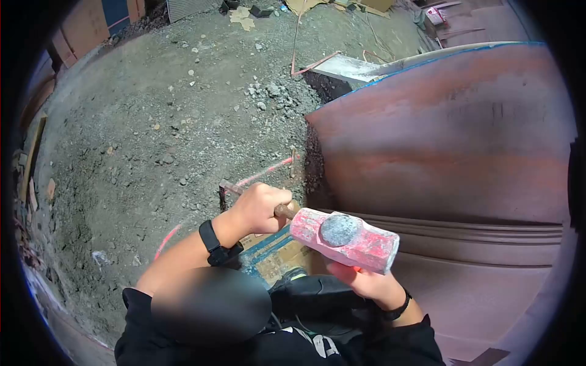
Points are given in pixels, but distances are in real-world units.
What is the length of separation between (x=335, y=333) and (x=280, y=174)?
49.8 cm

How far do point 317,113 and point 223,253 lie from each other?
1.605 ft

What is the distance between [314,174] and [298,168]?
0.225ft

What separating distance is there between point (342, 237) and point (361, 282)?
94 mm

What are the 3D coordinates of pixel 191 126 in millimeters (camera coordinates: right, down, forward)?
(-317, -177, 476)

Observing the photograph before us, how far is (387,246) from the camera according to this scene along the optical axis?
0.137 metres

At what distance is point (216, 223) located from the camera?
262 millimetres

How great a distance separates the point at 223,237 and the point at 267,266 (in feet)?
1.337

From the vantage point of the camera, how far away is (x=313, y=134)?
62.5cm

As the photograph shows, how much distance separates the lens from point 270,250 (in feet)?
1.998

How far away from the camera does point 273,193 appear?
0.860ft

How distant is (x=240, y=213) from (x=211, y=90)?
1.502 ft

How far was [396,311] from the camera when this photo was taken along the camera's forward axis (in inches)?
8.92

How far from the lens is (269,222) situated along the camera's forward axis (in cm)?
26.0

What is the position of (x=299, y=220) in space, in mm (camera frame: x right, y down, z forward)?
(2, 36, 193)

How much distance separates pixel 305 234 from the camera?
18.3cm

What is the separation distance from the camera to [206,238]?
0.245 m

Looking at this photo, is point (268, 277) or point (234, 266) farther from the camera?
point (268, 277)

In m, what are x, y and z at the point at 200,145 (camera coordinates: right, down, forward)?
(-0.287, -0.121, 0.493)
